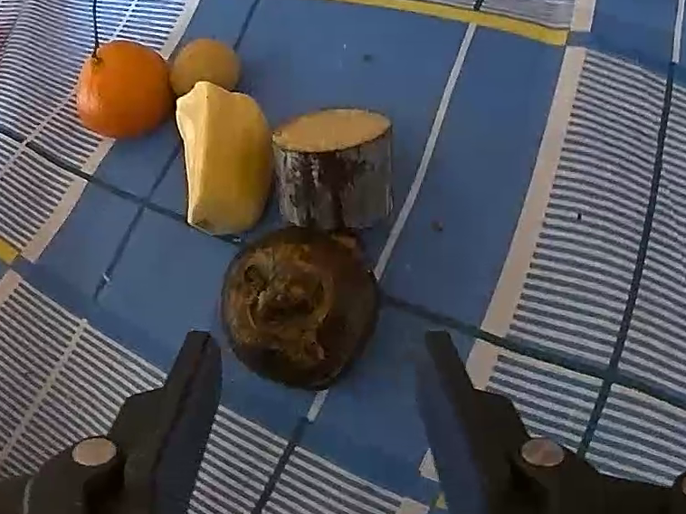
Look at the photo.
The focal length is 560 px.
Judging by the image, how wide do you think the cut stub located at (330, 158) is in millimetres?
33 mm
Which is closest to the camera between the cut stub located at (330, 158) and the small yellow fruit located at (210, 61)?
the cut stub
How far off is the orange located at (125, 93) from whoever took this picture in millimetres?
203 mm
